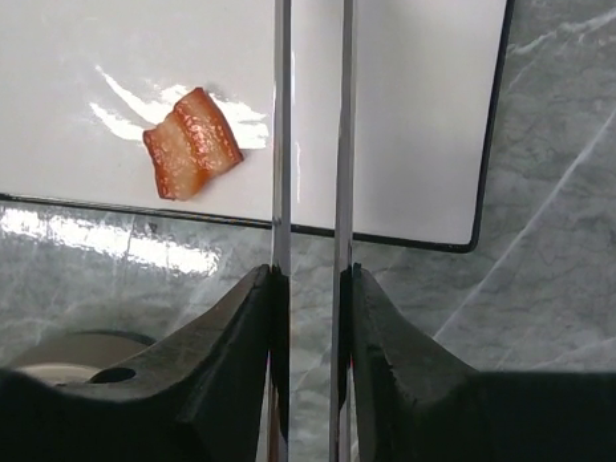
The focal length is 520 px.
| depth of the surface at (494, 166) (inches) | 9.0 |
| the surface at (400, 267) distance from viewpoint (inches) | 9.4 |
| range the surface at (489, 279) to the surface at (327, 453) (inches) | 4.6 |
| viewer distance to the surface at (206, 209) (inches) | 8.6 |
| the surface at (489, 279) z distance from camera (inches) | 9.5 |
| camera-to-surface at (33, 48) distance (inches) | 8.1 |
| the surface at (502, 124) observed depth (inches) | 8.9 |
| Distance (the surface at (494, 166), the surface at (502, 124)) (inches) | 0.7 |
